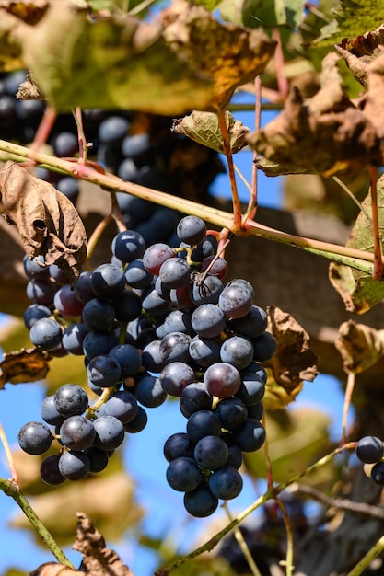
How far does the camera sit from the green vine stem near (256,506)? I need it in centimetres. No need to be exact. ~53 cm
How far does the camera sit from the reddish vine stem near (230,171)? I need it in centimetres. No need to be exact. ~48 cm
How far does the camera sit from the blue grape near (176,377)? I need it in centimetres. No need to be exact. ~48 cm
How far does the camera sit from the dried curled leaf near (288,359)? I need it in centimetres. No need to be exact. ~56 cm
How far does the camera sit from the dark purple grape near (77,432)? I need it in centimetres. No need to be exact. ~47 cm
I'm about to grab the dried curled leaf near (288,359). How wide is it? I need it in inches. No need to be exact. ~1 in
